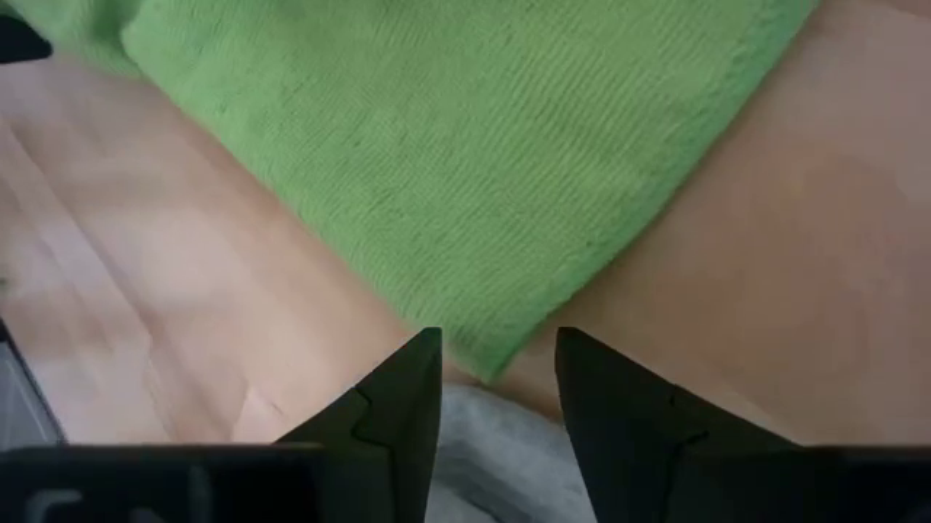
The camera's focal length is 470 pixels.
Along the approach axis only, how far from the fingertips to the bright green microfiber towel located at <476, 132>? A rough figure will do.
27 millimetres.

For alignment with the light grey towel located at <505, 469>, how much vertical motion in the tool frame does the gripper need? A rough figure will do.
Down: 38 millimetres.

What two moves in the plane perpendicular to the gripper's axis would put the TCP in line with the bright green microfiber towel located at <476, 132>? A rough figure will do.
Left: 7 millimetres, up: 45 millimetres.

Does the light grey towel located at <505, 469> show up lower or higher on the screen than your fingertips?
Lower.

